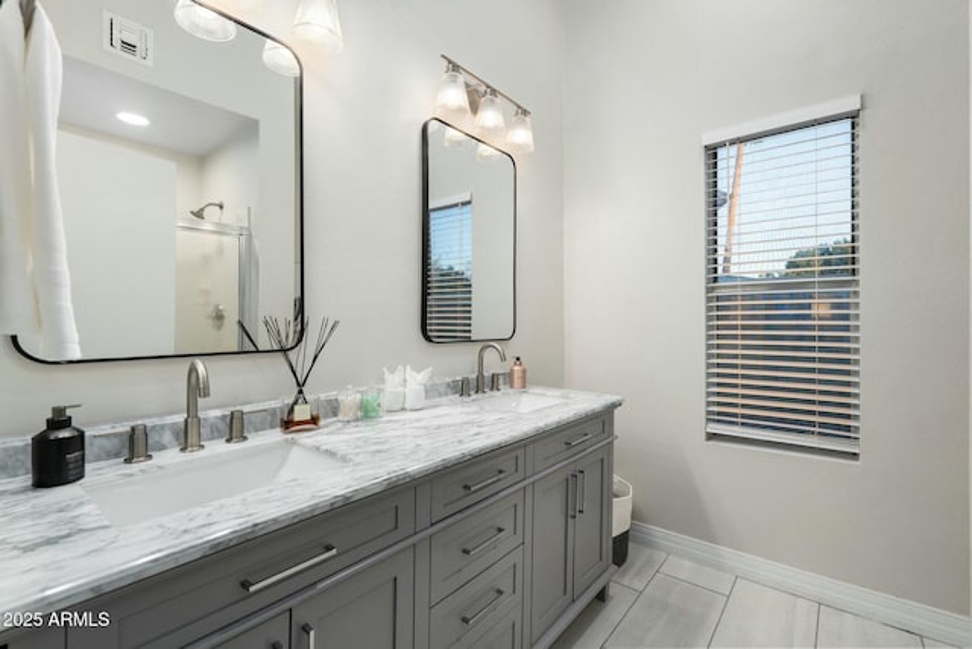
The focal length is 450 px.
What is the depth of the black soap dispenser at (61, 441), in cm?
91.6
